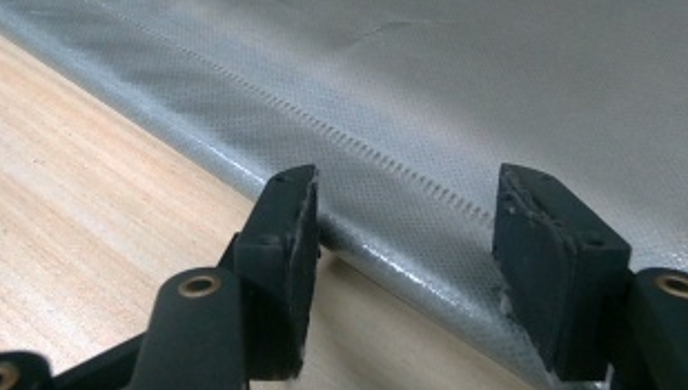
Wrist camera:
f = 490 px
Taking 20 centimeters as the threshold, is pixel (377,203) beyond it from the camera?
Nope.
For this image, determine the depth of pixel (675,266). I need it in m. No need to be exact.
0.09 meters.
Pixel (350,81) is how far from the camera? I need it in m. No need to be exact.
The depth is 0.13 meters.
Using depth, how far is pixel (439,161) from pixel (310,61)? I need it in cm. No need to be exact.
Around 6 centimeters, point to point.
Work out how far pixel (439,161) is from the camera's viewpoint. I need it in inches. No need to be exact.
I'd say 4 inches.
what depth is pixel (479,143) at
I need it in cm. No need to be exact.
Depth: 11 centimeters.
